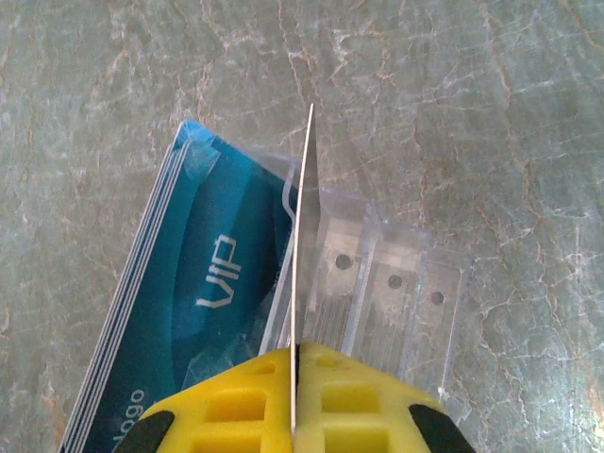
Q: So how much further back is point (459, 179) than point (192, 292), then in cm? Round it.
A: Estimated 10 cm.
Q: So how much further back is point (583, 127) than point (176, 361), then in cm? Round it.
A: Estimated 10 cm.
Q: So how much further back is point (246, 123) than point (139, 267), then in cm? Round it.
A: Estimated 13 cm.
